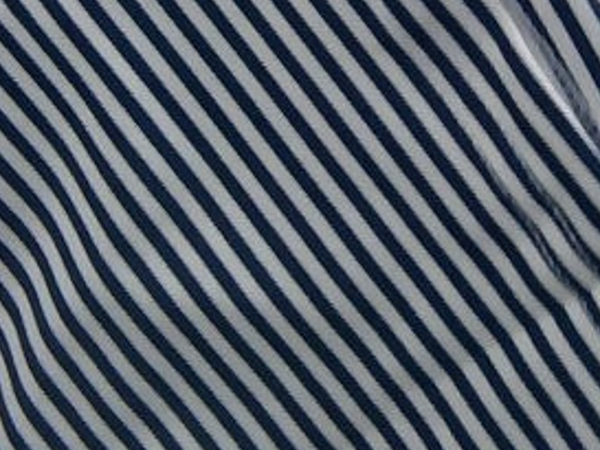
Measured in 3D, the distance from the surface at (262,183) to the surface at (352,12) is 3.9 cm.
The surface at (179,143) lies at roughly 21.0 cm from the camera.
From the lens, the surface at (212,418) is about 21.4 cm away.
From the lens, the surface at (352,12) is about 20.0 cm away.
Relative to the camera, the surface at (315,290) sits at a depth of 20.5 cm.
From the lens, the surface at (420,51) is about 19.8 cm away.
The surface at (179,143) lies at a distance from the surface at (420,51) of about 5.3 cm.
